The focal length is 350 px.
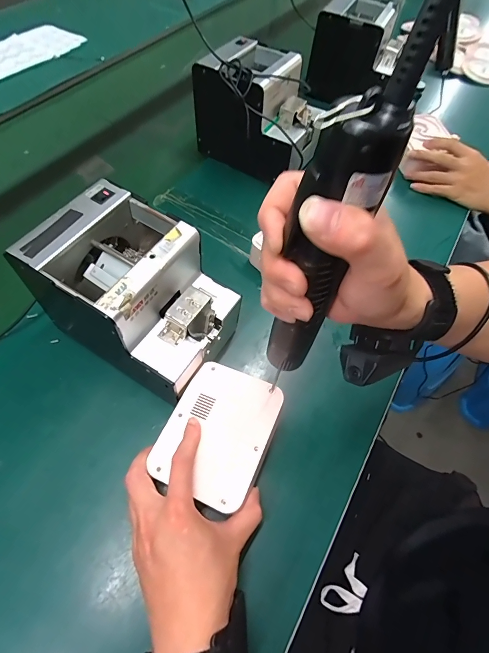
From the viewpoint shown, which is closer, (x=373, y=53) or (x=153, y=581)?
(x=153, y=581)

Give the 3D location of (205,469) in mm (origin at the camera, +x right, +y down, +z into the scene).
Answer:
(-36, 132, 322)

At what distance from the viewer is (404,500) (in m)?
0.45

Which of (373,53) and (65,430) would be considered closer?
(65,430)

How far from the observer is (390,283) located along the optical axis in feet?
0.61

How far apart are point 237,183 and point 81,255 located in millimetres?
335

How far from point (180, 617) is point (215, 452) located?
0.12 metres

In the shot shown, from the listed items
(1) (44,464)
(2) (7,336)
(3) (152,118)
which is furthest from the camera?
(3) (152,118)

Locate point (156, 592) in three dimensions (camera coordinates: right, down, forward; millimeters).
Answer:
(-65, 196, 257)

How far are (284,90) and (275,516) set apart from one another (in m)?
0.59

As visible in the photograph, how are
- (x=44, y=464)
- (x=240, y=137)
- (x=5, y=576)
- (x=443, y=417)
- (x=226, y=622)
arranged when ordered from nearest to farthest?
(x=226, y=622)
(x=5, y=576)
(x=44, y=464)
(x=240, y=137)
(x=443, y=417)

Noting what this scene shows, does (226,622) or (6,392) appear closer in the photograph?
(226,622)

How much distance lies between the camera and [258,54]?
1.850ft

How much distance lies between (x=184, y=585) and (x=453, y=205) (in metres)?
0.67

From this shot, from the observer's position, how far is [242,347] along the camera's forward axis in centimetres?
44.3

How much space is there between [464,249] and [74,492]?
794 millimetres

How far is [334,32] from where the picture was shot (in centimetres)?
65.7

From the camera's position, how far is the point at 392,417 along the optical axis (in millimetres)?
1171

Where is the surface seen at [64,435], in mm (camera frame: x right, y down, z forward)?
(-196, 118, 378)

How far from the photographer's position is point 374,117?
144 millimetres

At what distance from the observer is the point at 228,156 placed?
23.22 inches

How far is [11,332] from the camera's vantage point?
42.5 cm

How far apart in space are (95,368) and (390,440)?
101.7cm
